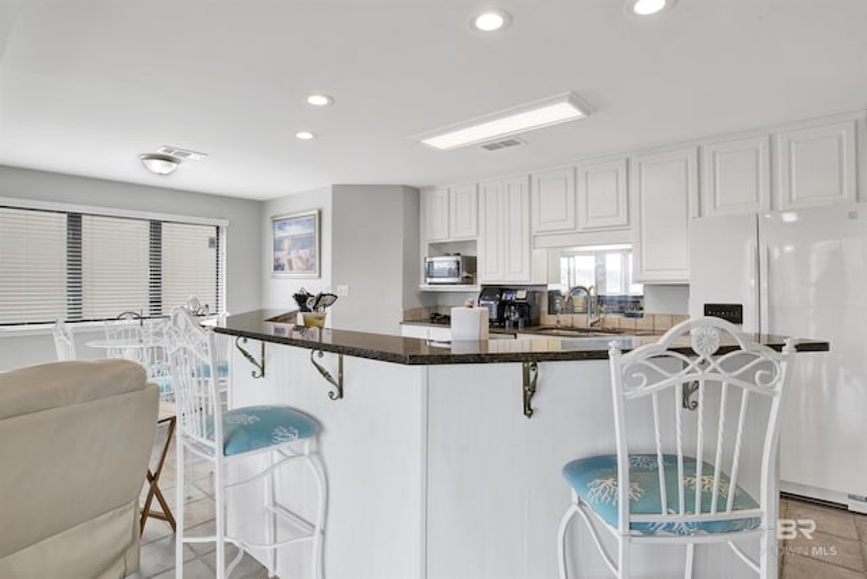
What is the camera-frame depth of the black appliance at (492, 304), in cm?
446.5
